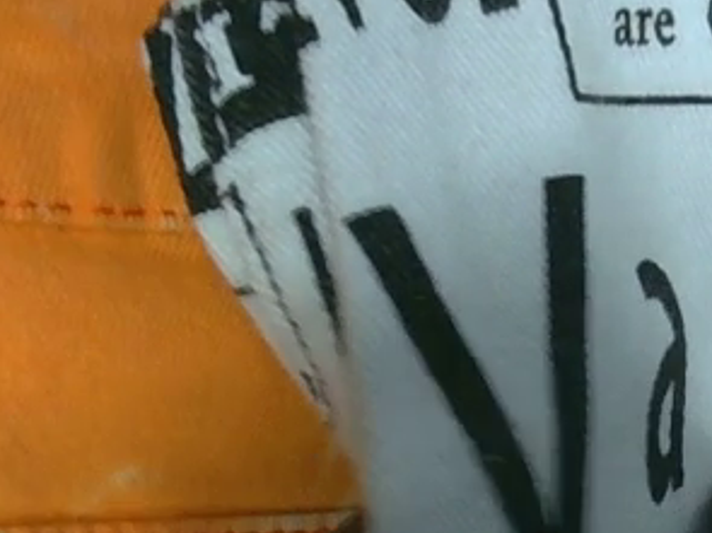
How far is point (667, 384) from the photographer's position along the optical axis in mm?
126

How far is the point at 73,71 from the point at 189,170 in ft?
0.077

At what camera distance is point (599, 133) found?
0.124 m

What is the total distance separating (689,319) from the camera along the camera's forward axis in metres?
0.127

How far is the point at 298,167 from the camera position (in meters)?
0.121

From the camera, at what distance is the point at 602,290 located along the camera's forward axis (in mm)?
123

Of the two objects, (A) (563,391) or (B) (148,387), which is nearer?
(A) (563,391)

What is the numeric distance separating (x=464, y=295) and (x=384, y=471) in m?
0.022

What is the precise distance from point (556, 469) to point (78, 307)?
0.063 meters

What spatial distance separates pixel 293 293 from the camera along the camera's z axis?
0.125 meters

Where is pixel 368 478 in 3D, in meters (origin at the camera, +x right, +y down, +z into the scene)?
(0.002, 0.025, 0.123)

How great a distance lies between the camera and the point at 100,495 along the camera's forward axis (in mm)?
143

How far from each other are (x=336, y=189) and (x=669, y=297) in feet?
0.141

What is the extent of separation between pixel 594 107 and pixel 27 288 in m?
0.072

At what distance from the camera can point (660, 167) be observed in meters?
0.126

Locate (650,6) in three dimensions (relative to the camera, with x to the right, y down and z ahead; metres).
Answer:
(0.036, -0.032, 0.127)

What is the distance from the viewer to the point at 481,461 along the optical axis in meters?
0.122

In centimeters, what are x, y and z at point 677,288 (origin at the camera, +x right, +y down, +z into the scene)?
(4.0, 0.2, 12.7)
